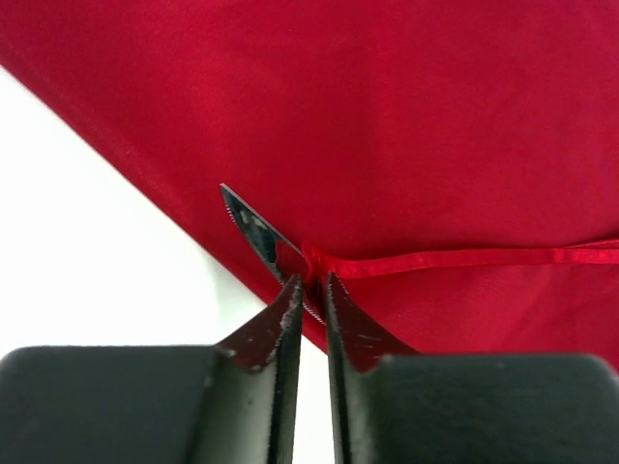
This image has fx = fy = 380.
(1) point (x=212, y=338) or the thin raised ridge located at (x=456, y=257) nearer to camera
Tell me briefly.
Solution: Point (x=212, y=338), by the look of it.
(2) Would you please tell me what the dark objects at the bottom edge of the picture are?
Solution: They appear to be the dark fingers of the gripper.
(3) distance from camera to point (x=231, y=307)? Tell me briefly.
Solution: 16.4 centimetres, roughly.
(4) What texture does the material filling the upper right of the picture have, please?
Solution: A fine, woven fabric-like texture
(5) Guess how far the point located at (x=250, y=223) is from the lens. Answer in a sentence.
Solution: I'd say 16.4 centimetres.
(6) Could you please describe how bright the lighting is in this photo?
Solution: The lighting is bright, with the pale surface on the left looking almost pure white.
